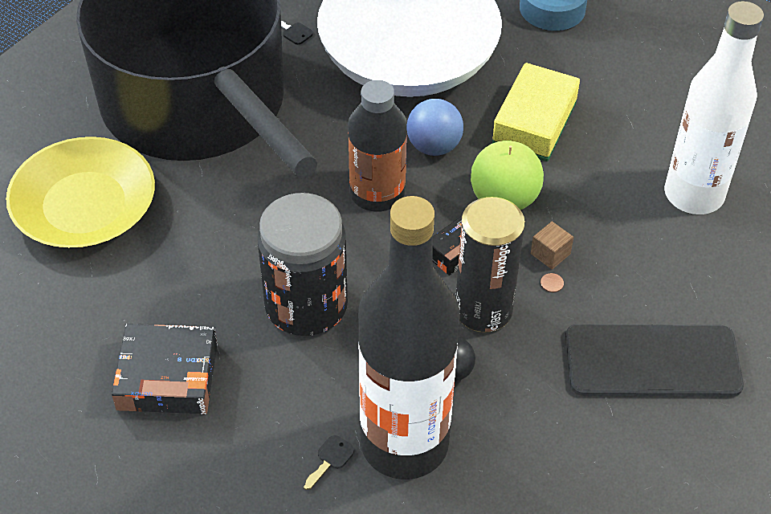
[INFO] the phone @ <653, 360> depth: 118 cm
[INFO] range to the coin @ <552, 283>: 124 cm
[INFO] the phone @ <653, 360> → the bottle @ <407, 352> length: 31 cm
[INFO] the block @ <552, 245> depth value: 124 cm
[INFO] sensor-to-surface at <315, 483> distance: 111 cm
[INFO] camera depth of the surface at <235, 322>: 122 cm
[INFO] estimated depth of the bottle @ <407, 352>: 97 cm
[INFO] the surface at <736, 52> camera depth: 115 cm
